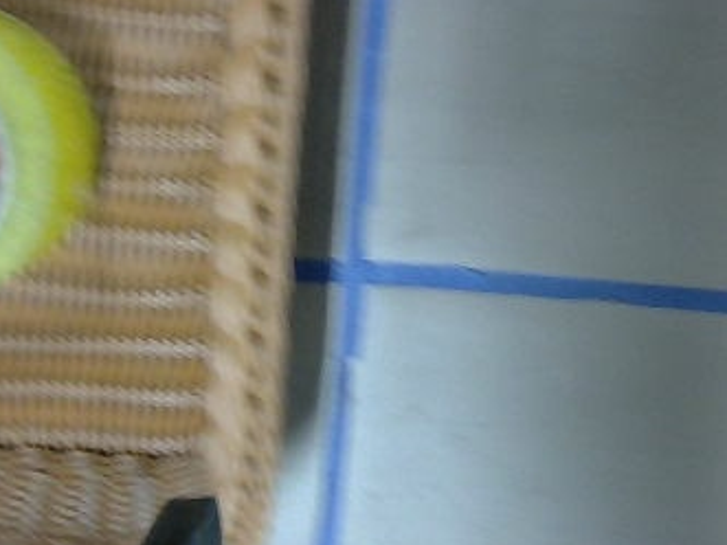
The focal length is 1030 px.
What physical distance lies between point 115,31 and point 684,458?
290 mm

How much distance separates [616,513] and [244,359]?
0.599 feet

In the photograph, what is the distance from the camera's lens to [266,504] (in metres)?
0.392

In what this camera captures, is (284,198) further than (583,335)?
No

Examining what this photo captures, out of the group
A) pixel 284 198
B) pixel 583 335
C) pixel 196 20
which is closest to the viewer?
pixel 284 198

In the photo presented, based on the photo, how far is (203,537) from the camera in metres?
0.136

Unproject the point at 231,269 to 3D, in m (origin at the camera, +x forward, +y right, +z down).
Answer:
(0.371, -0.046, -0.001)

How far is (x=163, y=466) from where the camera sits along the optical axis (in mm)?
431

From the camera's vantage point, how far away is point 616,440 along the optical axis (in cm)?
43.3

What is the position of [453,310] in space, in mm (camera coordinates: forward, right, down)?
(426, 38, 16)

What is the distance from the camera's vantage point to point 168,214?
0.412 m

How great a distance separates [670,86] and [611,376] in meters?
0.122

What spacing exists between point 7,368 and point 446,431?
18.2 centimetres

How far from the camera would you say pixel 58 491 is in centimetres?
42.4

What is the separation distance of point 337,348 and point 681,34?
18.9cm

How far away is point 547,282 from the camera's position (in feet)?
1.378

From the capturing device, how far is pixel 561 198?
16.22 inches

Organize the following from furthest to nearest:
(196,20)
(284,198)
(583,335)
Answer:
1. (583,335)
2. (196,20)
3. (284,198)

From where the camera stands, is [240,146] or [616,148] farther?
[616,148]

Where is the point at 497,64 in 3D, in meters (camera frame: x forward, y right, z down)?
(0.402, 0.053, -0.082)

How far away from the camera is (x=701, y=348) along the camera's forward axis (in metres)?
0.420

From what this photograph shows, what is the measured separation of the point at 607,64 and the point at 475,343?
12.6cm

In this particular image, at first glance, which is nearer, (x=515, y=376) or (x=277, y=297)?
(x=277, y=297)
